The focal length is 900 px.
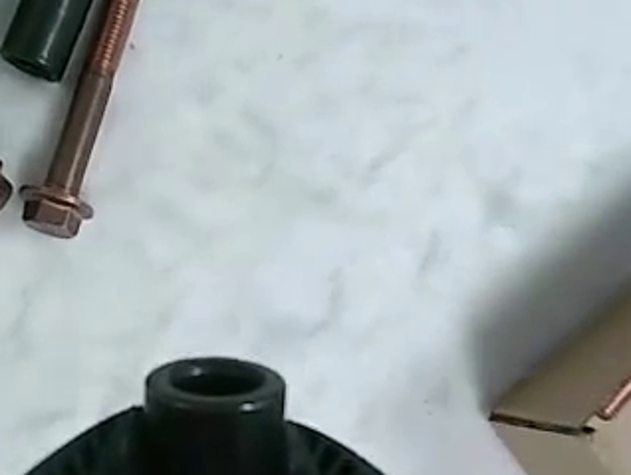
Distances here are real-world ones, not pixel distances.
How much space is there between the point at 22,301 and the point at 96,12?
0.079 metres

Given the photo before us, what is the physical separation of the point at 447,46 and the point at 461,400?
3.92 inches

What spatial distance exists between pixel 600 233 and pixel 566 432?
0.073 meters

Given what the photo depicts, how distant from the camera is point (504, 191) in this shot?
0.263 m

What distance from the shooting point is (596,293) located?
268 mm

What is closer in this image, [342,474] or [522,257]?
[342,474]

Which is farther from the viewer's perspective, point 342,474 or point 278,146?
point 278,146

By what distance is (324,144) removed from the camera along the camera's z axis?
25.3cm

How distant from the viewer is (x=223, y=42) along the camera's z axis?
249 millimetres

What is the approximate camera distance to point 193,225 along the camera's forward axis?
0.243 meters

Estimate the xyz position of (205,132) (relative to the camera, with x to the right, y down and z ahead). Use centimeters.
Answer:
(-3.0, -2.9, 24.6)

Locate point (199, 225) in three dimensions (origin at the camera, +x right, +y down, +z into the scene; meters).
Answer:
(-0.032, -0.003, 0.243)

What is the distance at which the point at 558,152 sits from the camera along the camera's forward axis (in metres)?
0.267

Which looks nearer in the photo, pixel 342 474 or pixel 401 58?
pixel 342 474

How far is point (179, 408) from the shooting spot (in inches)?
4.46

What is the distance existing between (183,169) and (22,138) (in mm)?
43

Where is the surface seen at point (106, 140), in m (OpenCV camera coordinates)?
(-0.056, -0.026, 0.239)

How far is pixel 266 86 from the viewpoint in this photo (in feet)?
0.822

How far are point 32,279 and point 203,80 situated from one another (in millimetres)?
71

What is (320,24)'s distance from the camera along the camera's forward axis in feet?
0.836

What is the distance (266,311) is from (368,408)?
0.039 meters
